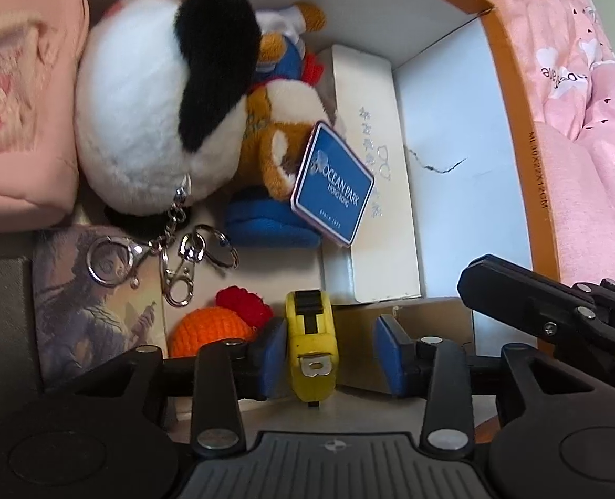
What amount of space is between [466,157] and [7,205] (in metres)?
0.220

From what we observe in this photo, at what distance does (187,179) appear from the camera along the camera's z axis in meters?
0.130

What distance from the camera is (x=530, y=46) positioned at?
43.3 centimetres

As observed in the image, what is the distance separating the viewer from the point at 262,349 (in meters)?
0.107

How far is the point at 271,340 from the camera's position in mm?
116

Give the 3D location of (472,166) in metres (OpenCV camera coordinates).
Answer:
(0.092, -0.046, 0.202)

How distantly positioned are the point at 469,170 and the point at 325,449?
0.611 feet

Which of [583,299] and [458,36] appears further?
[458,36]

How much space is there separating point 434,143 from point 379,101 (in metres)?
0.043

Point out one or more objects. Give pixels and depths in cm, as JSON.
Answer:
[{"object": "yellow tape measure", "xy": [310, 336], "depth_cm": 14.3}, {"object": "box", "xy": [517, 102], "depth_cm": 17.4}]

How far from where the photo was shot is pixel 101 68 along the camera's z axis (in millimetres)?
110

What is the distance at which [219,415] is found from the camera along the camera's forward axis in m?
0.069

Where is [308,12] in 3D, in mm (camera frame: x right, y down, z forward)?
(-2, -125, 180)

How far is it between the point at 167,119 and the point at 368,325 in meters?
0.128

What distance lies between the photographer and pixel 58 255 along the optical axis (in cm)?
13.3

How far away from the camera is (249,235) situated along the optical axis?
164 millimetres

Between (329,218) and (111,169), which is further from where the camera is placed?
(329,218)

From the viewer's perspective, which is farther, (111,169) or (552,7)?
(552,7)
